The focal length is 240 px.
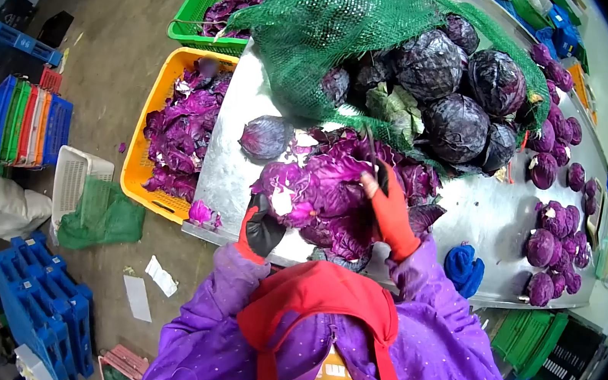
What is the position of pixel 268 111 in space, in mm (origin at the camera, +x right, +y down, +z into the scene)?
(-74, -168, 478)

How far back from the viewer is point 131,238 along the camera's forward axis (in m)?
1.10

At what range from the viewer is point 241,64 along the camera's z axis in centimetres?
46.9

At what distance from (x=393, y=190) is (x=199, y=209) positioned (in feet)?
1.26

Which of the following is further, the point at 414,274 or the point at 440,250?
the point at 440,250

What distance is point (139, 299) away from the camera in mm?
1104

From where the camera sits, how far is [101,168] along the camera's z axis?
1.00 m

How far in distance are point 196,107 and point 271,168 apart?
54.8 cm

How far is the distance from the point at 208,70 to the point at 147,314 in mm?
1417

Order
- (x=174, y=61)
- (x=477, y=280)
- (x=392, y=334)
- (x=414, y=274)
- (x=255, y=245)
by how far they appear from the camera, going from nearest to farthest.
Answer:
1. (x=392, y=334)
2. (x=414, y=274)
3. (x=255, y=245)
4. (x=477, y=280)
5. (x=174, y=61)

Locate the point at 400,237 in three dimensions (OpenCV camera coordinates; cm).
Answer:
(14.4, 6.9, 32.5)

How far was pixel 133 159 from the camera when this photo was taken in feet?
2.23

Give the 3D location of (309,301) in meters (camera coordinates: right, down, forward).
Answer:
(0.007, 0.112, 0.219)

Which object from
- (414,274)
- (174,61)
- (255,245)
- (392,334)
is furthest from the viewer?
(174,61)

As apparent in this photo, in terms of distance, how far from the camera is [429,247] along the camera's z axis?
317 millimetres

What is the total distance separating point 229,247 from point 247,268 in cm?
4.9

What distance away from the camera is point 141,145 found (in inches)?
27.39

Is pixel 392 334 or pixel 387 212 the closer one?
pixel 392 334

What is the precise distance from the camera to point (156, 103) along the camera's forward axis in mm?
693

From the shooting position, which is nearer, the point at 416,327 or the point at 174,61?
the point at 416,327

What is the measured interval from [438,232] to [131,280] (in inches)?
62.87

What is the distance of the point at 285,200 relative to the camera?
331 mm

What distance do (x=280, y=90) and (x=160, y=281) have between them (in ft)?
4.35
